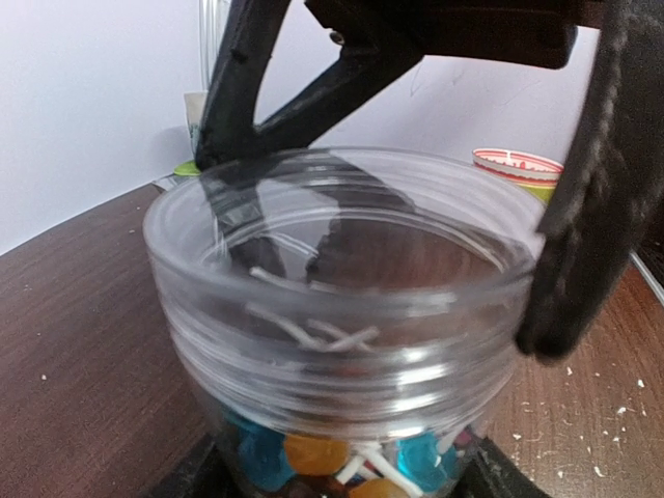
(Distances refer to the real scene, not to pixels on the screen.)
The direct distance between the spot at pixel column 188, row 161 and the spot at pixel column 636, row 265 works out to 69.4 cm.
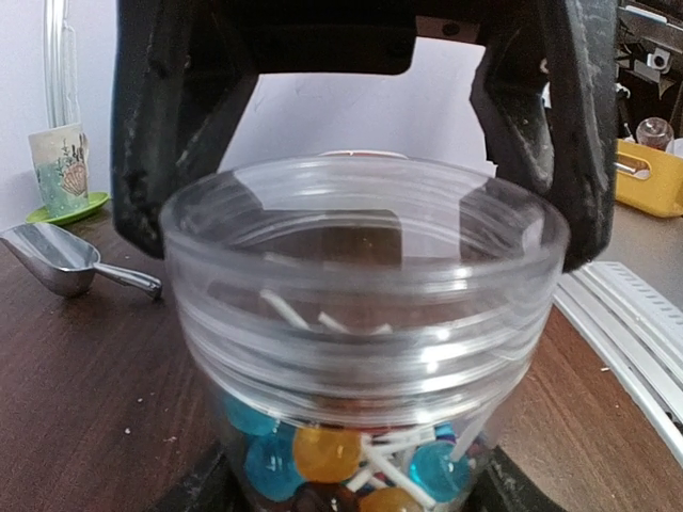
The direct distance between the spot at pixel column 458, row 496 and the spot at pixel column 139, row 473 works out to 13.5 cm.
